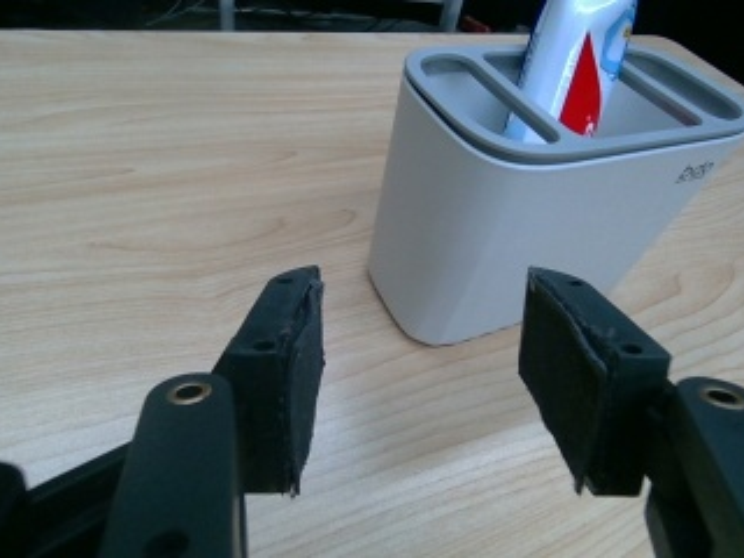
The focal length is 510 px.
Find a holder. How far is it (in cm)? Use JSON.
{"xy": [531, 219], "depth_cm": 18.5}
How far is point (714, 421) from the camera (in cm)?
6.0
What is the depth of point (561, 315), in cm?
8.6
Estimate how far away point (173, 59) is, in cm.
37.9
